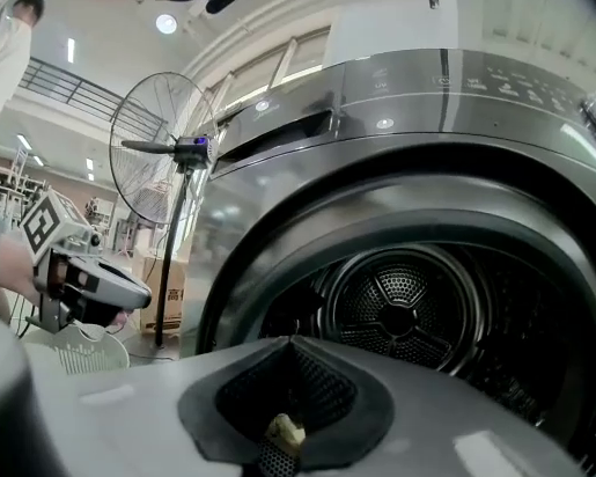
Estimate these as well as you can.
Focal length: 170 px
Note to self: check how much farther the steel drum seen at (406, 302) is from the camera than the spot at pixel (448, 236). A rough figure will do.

About 0.40 meters.

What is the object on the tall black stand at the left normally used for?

Blowing air to cool people or a room

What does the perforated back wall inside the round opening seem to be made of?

Shiny metal

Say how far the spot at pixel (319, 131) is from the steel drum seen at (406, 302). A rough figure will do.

About 0.57 meters.

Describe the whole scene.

A gripper is in front of a dark front-loading laundry machine with its round opening facing the camera. To the left are a standing fan, a pale basket and a hand holding a device with a black-and-white square marker on it. Behind them is a bright indoor space with ceiling lights and a railing along an upper level.

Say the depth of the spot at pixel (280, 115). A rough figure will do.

About 0.19 meters.

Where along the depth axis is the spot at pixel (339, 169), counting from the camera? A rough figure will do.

About 0.13 meters.

